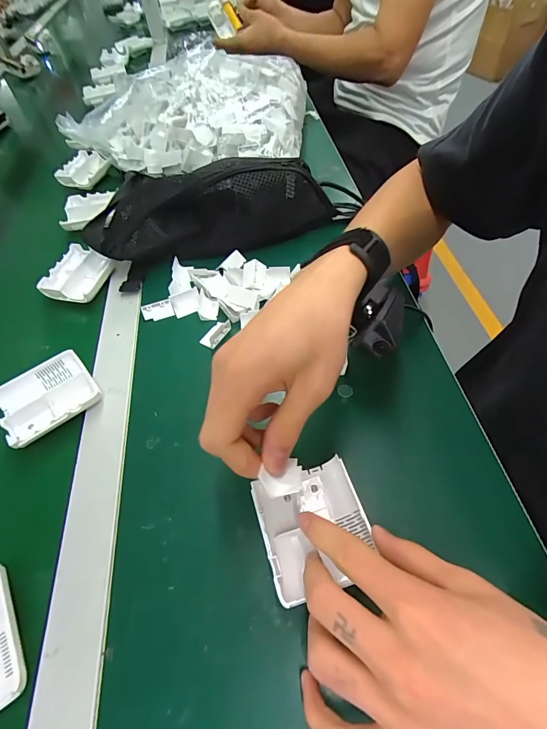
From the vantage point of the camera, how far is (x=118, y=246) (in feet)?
1.36

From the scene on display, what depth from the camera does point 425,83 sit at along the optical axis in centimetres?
78.2

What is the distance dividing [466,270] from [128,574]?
0.82 meters

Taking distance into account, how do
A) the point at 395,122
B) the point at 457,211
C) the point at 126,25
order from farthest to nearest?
the point at 126,25 > the point at 395,122 > the point at 457,211

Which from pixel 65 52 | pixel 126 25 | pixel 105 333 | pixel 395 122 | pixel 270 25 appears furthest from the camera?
pixel 65 52

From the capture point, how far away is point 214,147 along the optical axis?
0.52 metres

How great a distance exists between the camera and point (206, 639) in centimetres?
23.6

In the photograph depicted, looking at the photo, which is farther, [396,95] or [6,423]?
[396,95]

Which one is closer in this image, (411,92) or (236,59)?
(236,59)

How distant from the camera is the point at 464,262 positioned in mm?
780

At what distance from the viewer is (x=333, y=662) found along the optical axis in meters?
0.18

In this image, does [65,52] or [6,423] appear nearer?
[6,423]

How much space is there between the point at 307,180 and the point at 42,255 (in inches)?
21.96

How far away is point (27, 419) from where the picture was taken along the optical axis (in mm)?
332

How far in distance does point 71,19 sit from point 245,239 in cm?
203.5

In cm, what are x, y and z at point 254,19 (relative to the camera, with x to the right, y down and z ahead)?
(-3.8, -69.5, 73.6)

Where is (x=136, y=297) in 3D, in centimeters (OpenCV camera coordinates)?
(-15.6, -7.6, 41.5)

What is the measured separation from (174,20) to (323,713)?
1.45m

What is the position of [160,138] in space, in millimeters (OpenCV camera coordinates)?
(-161, -321, 518)

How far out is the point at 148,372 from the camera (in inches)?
14.27

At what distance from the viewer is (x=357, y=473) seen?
0.35 metres

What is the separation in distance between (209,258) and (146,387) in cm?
18.6

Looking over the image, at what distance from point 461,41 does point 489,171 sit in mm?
737
